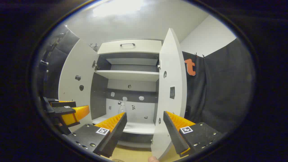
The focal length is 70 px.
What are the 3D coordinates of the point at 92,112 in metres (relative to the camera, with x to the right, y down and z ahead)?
(-0.413, 0.269, 0.424)

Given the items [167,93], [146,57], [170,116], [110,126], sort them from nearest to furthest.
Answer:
[110,126] < [170,116] < [167,93] < [146,57]

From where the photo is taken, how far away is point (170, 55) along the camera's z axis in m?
0.24

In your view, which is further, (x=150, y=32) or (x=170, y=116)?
(x=150, y=32)

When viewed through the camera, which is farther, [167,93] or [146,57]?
[146,57]

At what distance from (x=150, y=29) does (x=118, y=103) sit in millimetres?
1848

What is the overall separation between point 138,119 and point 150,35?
202.9 cm

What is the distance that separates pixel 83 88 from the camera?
333mm

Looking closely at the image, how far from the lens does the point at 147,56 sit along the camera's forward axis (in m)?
0.51

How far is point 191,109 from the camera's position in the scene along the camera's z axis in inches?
29.22

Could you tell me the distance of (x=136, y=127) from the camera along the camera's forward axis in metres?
0.49

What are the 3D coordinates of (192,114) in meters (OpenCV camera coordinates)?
(0.651, 0.495, 0.733)

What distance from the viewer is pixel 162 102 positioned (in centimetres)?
31.6

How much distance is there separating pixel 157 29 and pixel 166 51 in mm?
1636

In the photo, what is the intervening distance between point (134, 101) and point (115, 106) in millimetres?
211

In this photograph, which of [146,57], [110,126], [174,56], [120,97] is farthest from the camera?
[120,97]

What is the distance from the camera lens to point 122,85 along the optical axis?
710 mm

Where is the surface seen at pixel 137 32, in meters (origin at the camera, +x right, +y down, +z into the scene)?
(-0.171, -1.415, 1.390)

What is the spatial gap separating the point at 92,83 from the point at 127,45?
0.42m

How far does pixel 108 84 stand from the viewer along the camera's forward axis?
692 mm

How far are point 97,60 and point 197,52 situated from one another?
1.66m

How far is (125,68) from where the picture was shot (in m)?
0.72

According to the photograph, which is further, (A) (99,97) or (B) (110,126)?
(A) (99,97)
